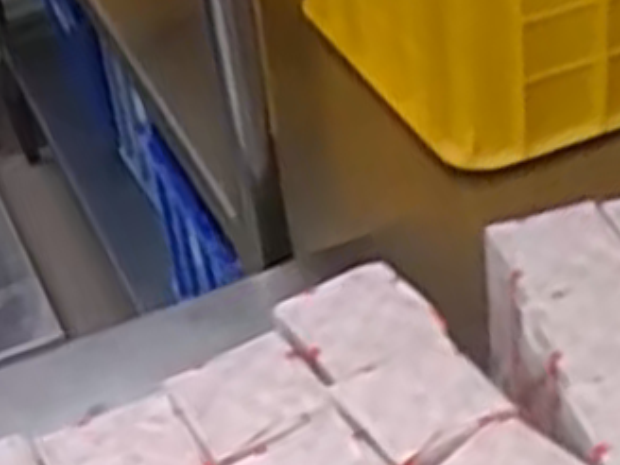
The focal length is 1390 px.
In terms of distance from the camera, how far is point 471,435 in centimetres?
63.7

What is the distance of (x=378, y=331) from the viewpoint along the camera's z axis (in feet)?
2.288

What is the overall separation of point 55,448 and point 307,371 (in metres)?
0.123

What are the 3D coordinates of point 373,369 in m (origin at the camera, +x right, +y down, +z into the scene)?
(0.031, 0.067, 0.680)

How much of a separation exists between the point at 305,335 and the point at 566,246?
150 mm

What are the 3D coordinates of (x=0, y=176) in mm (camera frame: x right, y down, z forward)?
(-625, -113, 2897)

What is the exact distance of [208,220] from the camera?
1.800 meters

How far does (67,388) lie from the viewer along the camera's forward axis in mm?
914

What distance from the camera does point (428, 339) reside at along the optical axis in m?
0.692

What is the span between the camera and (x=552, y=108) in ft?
3.744

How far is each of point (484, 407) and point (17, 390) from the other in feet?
1.220

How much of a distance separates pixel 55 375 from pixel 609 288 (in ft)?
1.253

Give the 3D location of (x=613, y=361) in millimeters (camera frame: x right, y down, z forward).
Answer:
(148, 63, 669)

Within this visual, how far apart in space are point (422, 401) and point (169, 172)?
3.693 feet

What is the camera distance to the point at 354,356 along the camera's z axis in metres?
0.687

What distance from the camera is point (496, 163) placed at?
1141 mm

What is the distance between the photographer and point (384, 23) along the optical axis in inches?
49.65
